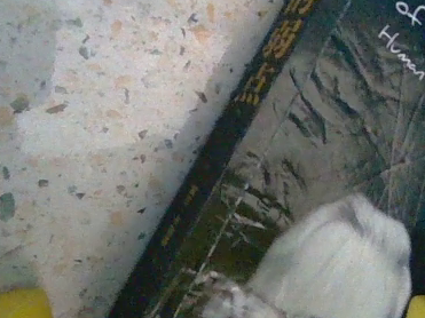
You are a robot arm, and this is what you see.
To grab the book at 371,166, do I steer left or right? Easy: right.
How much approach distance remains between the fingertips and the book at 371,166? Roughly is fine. It's 1 in.
